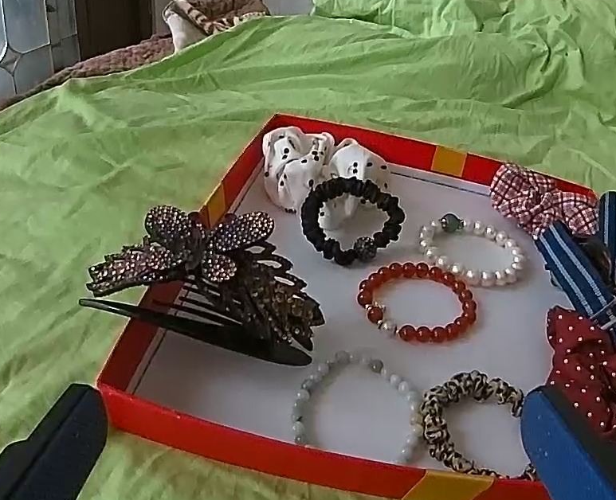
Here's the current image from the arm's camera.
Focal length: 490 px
Compute the depth of the surface at (x=343, y=279) in camera coordinates. I need it in cm. Round it.
Answer:
Approximately 26 centimeters.
closer to camera: the surface at (x=505, y=400) or the surface at (x=189, y=177)?
Answer:
The surface at (x=505, y=400).
Depth estimate for the surface at (x=592, y=208), please. I need it in cm. Round it.
Answer:
Approximately 30 centimeters.
Of the two, the surface at (x=479, y=79) and the surface at (x=326, y=497), which one is farther back?
Answer:
The surface at (x=479, y=79).
